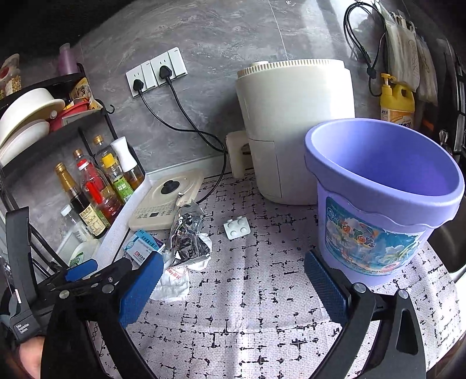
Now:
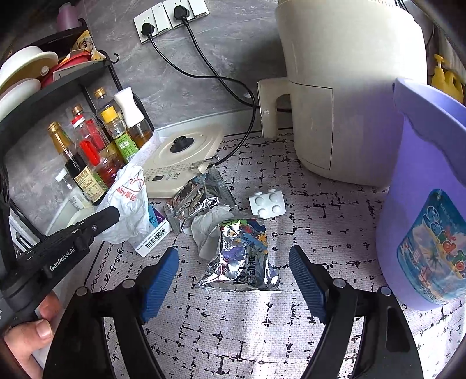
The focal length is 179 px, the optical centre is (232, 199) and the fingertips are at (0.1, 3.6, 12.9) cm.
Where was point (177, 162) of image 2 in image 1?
[168, 202]
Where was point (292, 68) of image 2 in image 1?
[248, 126]
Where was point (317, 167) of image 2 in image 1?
[273, 197]
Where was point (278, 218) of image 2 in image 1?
[246, 236]
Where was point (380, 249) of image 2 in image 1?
[320, 246]
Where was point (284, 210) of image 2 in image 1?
[249, 230]
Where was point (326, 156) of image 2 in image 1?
[277, 188]
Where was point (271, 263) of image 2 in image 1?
[242, 266]
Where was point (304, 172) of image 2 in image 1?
[265, 202]
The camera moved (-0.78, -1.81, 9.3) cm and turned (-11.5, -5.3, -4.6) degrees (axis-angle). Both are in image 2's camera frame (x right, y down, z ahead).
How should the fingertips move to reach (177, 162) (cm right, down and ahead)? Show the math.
Match in image 1: (168, 202)
Lens distortion: too large to triangulate
Estimated depth ≈ 32.3 cm
Right of the camera ≈ -10.4 cm
Down from the camera ≈ -7.0 cm
From the fingertips = (right, down, depth) − fingertips = (-10.4, -7.0, 32.3) − (0.1, 3.6, 12.9) = (-10.5, -10.6, 19.4) cm
Would the fingertips close on that exact spot? no
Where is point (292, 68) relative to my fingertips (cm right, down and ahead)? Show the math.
Match in image 1: (248, 126)
Lens distortion: too large to triangulate
Estimated depth ≈ 16.3 cm
Right of the camera ≈ 7.1 cm
Down from the camera ≈ -15.7 cm
From the fingertips = (right, down, depth) − fingertips = (7.1, -15.7, 16.3) − (0.1, 3.6, 12.9) = (7.0, -19.3, 3.4) cm
Would the fingertips close on that exact spot? no
